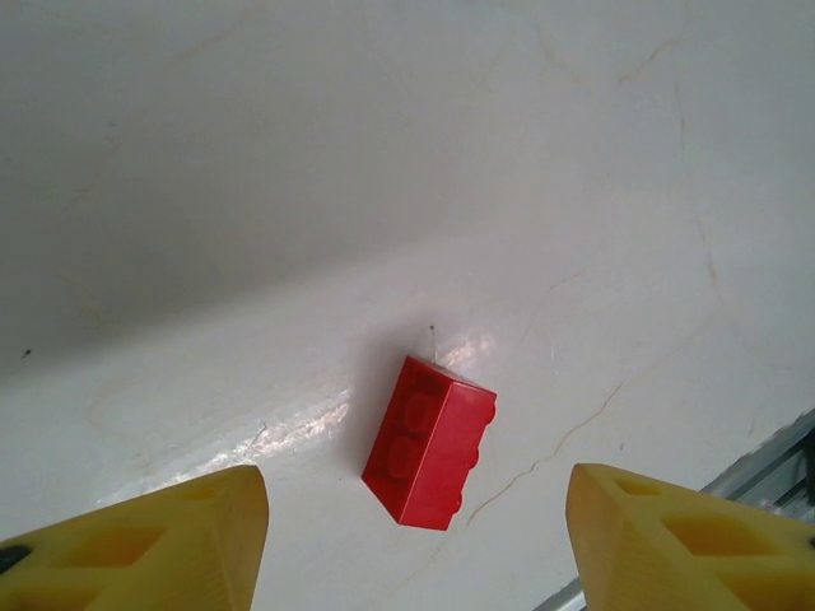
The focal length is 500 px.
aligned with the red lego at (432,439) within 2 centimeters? no
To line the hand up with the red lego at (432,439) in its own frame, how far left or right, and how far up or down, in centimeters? 0.5 right and 3.2 down
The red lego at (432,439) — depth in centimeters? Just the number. 15.4
